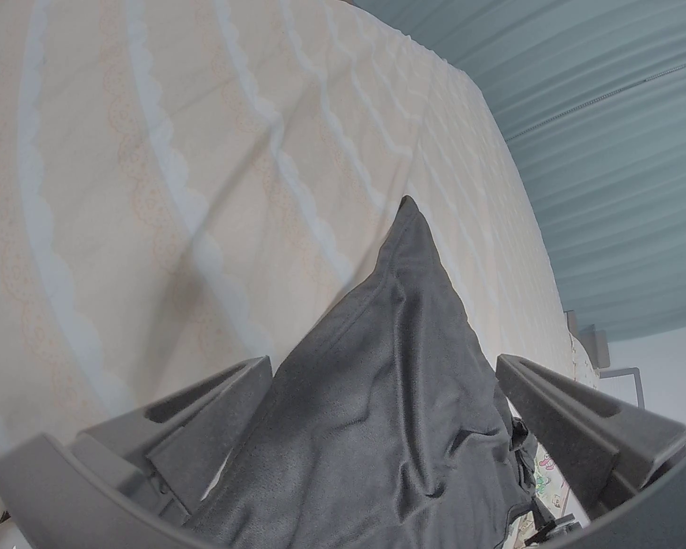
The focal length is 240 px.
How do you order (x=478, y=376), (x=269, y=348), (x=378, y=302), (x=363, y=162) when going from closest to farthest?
(x=269, y=348) → (x=378, y=302) → (x=363, y=162) → (x=478, y=376)

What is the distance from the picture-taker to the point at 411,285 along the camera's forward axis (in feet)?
0.678

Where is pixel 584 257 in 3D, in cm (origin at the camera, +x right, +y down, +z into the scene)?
(150.1, -5.4, 108.8)

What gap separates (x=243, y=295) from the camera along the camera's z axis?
5.18 inches

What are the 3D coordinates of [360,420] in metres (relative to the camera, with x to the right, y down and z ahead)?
(0.010, 0.104, 0.163)

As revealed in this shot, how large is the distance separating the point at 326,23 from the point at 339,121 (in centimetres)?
16.3

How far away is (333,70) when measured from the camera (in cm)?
20.7

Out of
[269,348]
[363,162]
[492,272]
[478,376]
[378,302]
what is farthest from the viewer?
[492,272]

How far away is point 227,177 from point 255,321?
0.084 metres

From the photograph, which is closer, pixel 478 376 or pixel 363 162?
pixel 363 162

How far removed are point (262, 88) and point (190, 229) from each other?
0.124 meters

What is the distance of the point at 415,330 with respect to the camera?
0.200 m

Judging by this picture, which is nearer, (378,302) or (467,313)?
(378,302)

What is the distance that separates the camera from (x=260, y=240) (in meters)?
0.142

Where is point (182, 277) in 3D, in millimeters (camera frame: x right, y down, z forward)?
(-80, 3, 113)

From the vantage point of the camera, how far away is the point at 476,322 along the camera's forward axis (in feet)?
0.966

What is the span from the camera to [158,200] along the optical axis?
108 mm

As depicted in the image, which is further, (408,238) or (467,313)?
(467,313)

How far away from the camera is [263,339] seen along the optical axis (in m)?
0.135

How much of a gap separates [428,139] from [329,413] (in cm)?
35.9

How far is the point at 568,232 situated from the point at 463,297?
1475 millimetres

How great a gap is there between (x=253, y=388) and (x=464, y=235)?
321 millimetres

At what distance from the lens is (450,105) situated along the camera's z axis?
433mm
